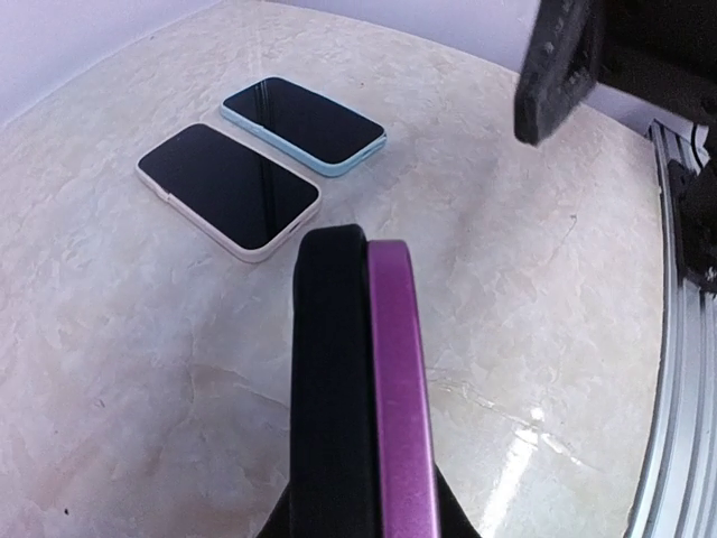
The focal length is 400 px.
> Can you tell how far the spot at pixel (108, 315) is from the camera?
0.213 m
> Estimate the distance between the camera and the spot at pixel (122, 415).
0.180 m
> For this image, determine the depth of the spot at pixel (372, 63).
0.416 m
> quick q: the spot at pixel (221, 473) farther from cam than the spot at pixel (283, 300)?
no
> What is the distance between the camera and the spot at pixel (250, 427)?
0.187 m
